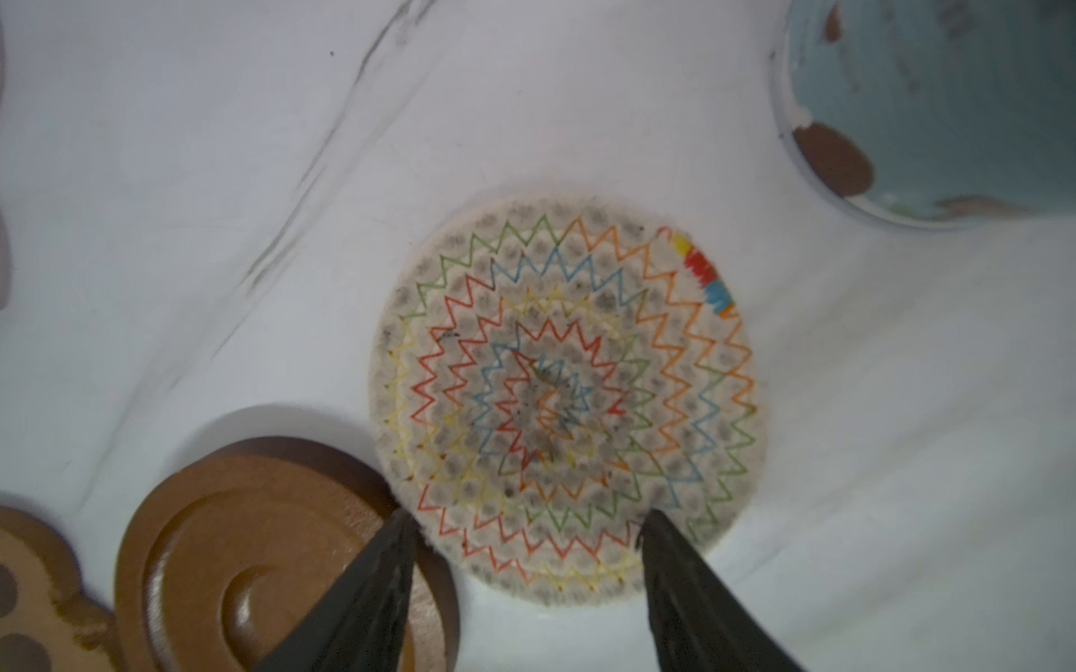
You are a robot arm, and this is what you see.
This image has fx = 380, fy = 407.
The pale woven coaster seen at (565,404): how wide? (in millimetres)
around 99 millimetres
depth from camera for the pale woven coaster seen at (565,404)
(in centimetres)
around 9.8 centimetres
